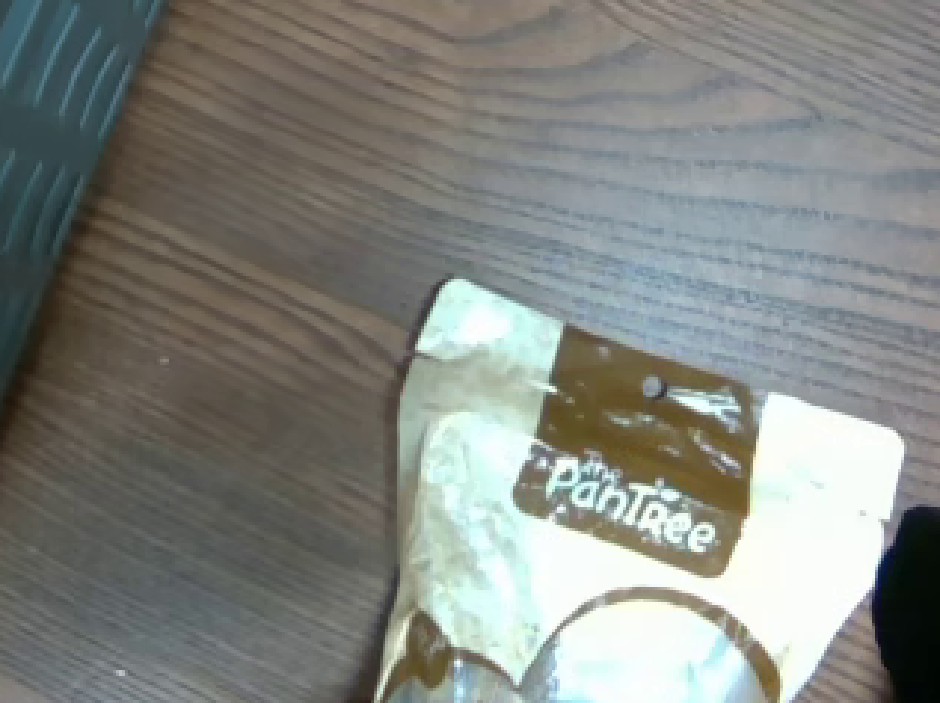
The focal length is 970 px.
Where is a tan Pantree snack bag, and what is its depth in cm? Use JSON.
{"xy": [644, 505], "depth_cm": 29.9}
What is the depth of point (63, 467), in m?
0.327
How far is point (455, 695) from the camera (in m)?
0.284
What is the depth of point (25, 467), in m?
0.328
